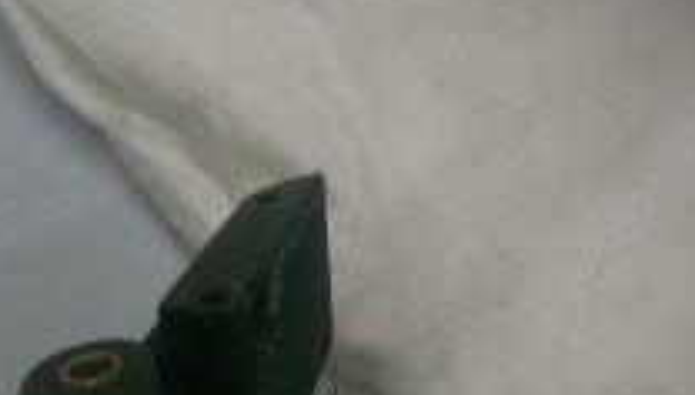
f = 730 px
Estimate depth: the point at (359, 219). Maybe 0.161 m.
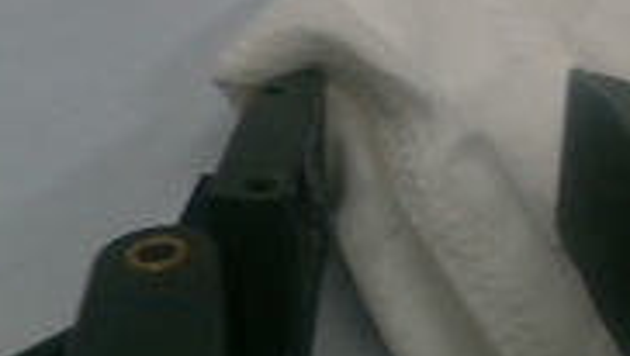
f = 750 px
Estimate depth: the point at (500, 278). Maybe 0.090 m.
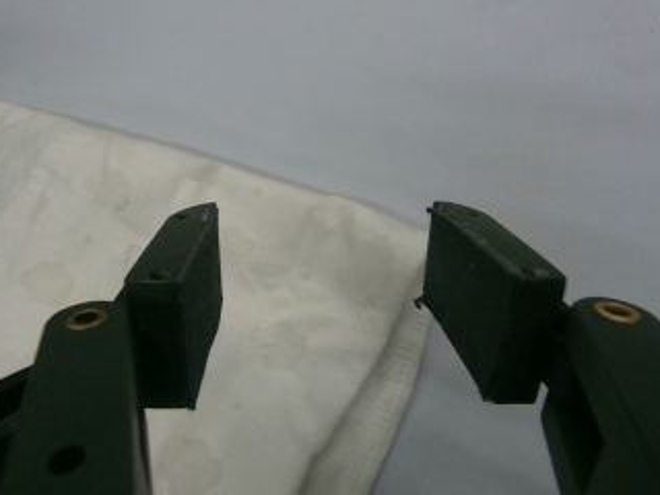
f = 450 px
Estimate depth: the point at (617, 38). Maybe 0.176 m.
